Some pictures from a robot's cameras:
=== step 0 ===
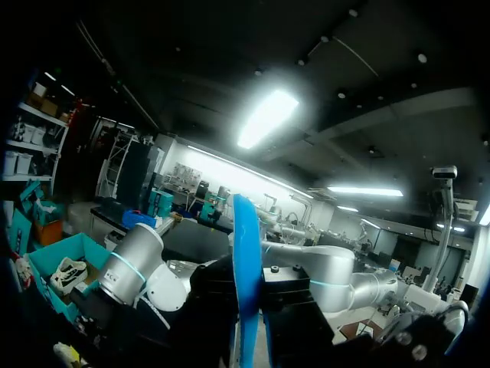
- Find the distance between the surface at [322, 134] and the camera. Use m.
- The camera is 2.3 m from the surface at [322, 134].
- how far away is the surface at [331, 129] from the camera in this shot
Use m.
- The surface at [331, 129] sits about 2.1 m away.
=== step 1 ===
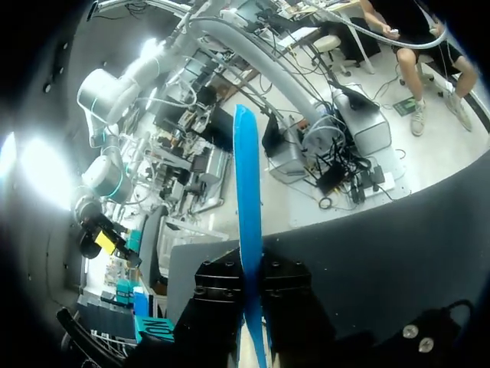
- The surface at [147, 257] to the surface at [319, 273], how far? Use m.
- Around 1.4 m.
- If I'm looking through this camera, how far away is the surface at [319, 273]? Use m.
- The camera is 0.2 m from the surface at [319, 273].
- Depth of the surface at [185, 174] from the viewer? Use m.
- About 2.3 m from the camera.
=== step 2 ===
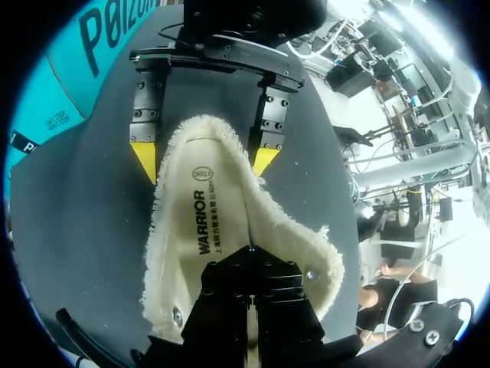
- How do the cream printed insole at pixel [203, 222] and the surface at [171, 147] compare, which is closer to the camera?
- The surface at [171, 147] is nearer.
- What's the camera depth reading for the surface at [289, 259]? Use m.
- About 0.1 m from the camera.
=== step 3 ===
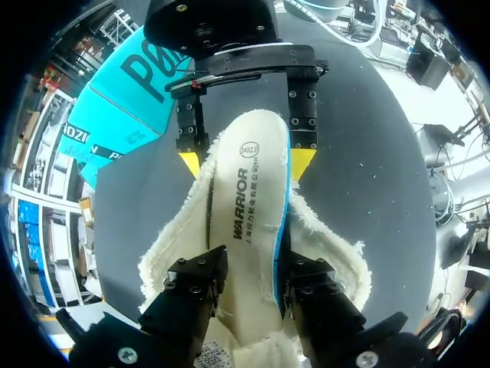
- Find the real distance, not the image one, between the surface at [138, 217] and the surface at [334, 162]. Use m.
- About 0.3 m.
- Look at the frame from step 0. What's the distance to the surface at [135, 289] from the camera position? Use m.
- 0.2 m or so.
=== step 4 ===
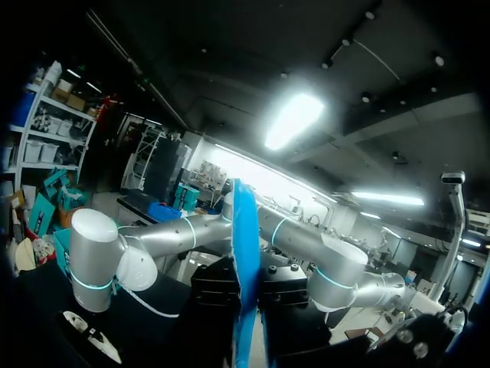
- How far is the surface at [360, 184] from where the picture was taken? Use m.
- Depth: 4.1 m.
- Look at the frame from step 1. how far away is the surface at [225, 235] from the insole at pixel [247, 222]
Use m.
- It comes to 1.5 m.
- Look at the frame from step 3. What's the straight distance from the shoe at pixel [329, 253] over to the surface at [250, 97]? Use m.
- That's roughly 0.2 m.
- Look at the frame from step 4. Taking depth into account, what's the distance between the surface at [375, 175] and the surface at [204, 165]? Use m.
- About 5.3 m.
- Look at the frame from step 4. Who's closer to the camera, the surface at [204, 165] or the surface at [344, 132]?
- Pretty sure it's the surface at [344, 132].
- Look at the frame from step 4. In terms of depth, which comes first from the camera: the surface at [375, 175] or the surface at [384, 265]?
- That would be the surface at [384, 265].
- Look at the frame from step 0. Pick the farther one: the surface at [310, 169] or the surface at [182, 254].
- Farther: the surface at [310, 169]
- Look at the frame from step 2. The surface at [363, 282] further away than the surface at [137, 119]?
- yes
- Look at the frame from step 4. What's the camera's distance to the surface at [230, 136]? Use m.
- 5.2 m from the camera.
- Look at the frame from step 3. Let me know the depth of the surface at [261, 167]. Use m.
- Maybe 0.1 m.
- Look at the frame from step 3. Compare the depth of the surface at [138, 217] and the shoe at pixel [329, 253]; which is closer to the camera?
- The shoe at pixel [329, 253] is the nearer one.
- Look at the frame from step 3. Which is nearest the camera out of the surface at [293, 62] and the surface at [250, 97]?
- The surface at [293, 62] is closer to the camera.
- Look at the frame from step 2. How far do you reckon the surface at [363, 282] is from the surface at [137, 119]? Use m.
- About 2.2 m, straight-line.
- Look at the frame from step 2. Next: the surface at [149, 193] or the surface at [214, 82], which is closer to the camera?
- The surface at [149, 193], by the look of it.
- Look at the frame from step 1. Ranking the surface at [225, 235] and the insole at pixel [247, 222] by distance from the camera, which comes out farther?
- The surface at [225, 235] is further.
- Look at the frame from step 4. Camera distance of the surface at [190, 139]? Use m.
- Somewhere near 5.3 m.
